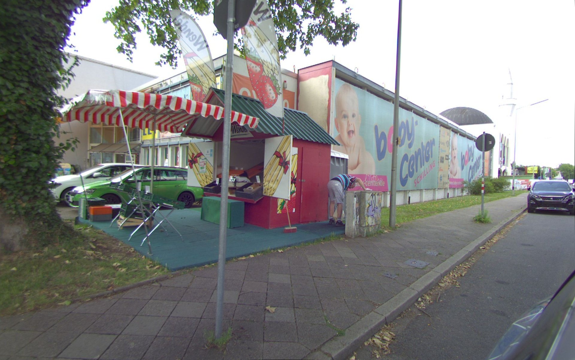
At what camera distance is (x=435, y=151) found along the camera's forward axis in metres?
27.6

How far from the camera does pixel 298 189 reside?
7273mm

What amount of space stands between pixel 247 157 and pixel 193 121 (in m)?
2.25

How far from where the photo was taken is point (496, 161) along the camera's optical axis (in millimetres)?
55356

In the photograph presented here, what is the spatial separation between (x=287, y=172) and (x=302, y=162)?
61cm

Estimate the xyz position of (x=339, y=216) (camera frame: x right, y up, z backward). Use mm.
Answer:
(1381, -956, -7374)

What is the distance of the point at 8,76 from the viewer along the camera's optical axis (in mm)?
3136

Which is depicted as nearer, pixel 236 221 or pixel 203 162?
pixel 236 221

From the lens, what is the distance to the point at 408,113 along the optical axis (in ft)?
73.9

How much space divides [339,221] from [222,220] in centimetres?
282

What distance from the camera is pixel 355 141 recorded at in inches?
672

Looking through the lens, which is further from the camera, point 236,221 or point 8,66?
point 236,221

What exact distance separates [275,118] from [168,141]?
36.9ft

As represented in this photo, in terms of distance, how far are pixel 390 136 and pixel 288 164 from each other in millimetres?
15755

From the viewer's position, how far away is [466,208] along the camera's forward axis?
14.2 m

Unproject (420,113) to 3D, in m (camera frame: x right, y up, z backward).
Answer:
(11.63, 5.13, -25.20)

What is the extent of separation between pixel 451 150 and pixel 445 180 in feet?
11.6

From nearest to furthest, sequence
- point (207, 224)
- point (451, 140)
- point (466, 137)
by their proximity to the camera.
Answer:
1. point (207, 224)
2. point (451, 140)
3. point (466, 137)

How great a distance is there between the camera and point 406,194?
23.6m

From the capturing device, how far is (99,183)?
922cm

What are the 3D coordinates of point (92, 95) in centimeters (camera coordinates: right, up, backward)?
(-293, 120, -457)

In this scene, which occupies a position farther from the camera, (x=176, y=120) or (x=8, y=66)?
(x=176, y=120)

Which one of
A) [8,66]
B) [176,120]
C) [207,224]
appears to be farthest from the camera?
[176,120]
